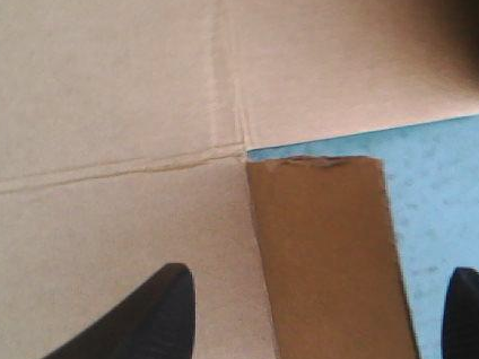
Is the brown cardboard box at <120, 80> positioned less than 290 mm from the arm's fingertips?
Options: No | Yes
Yes

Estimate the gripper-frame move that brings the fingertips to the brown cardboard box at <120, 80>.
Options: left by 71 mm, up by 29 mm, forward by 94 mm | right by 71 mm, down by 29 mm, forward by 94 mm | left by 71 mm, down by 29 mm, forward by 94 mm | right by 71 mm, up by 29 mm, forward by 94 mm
left by 71 mm, up by 29 mm, forward by 94 mm

